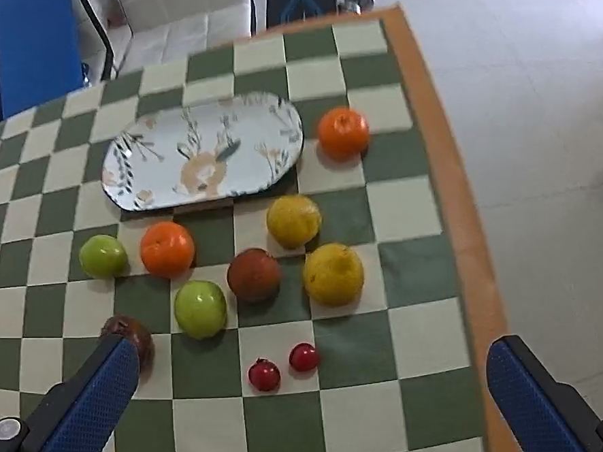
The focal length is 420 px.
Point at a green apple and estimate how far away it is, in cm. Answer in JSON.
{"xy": [199, 301], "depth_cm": 40.4}
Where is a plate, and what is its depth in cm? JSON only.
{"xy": [233, 147], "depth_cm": 52.4}
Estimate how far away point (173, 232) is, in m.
0.443
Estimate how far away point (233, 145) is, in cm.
52.7
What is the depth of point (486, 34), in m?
1.561
